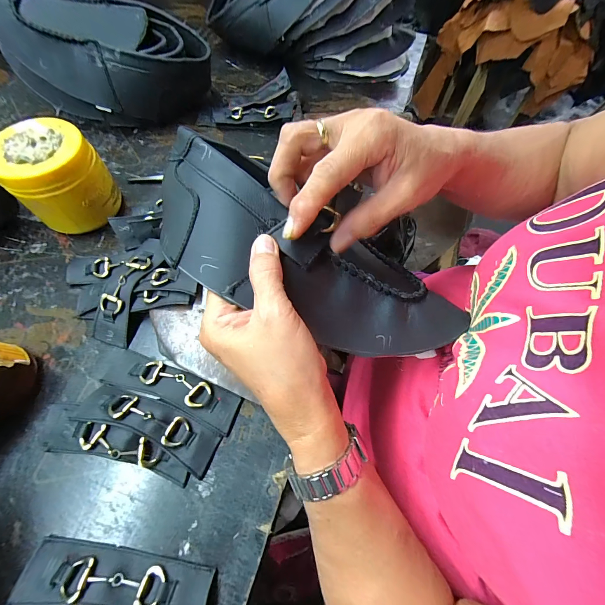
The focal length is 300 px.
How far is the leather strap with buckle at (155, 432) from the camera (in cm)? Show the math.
Opposite edges: (75, 411), (215, 450)
Real size ≈ 13.2 cm
Size in the image = sqrt((215 - 75)^2 + (450 - 411)^2) = 145 px
Distance = focal length * real size / size in the image = 300 * 13.2 / 145 = 27.3 cm
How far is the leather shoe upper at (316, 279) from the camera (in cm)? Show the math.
Opposite edges: (167, 163), (456, 339)
Real size ≈ 25.6 cm
Size in the image = sqrt((456 - 167)^2 + (339 - 163)^2) = 338 px
Distance = focal length * real size / size in the image = 300 * 25.6 / 338 = 22.7 cm
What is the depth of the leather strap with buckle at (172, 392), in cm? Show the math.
Opposite edges: (111, 361), (236, 416)
Real size ≈ 13.3 cm
Size in the image = sqrt((236 - 111)^2 + (416 - 361)^2) = 137 px
Distance = focal length * real size / size in the image = 300 * 13.3 / 137 = 29.1 cm
